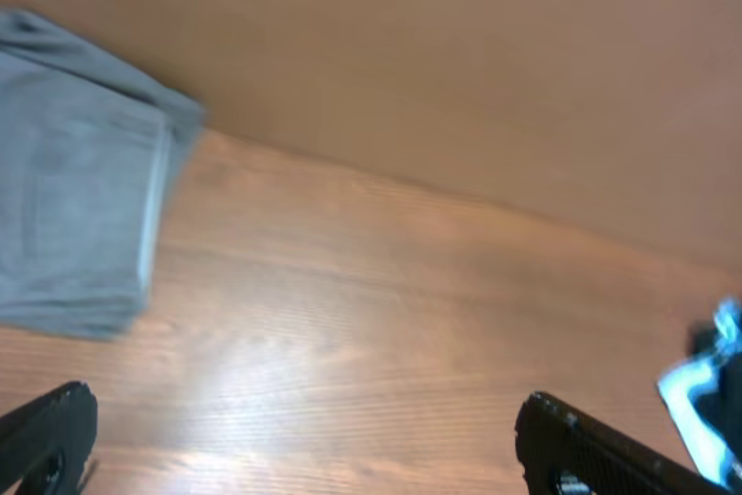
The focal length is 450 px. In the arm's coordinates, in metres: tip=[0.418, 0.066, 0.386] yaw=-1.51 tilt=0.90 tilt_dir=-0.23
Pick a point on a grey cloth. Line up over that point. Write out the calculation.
Grey cloth: pixel (30, 138)
Where the gripper would land: (166, 426)
Offset right in the image: about -0.162 m
Offset up in the image: about 0.248 m
Image right, in the arm's axes = (cos(yaw), sin(yaw)) = (cos(-1.51), sin(-1.51)) = (0.061, -0.998)
Image up, in the arm's axes = (-sin(yaw), cos(yaw)) = (0.998, 0.061)
Move = offset right * image right + offset up * image up = -0.162 * (0.061, -0.998) + 0.248 * (0.998, 0.061) = (0.238, 0.177) m
Goal = tip + move = (0.418, 0.066) + (0.238, 0.177) = (0.656, 0.243) m
Distance to move = sqrt(0.238^2 + 0.177^2) = 0.297 m
Lined up already (within 0.02 m)? 0.297 >= 0.02, so no
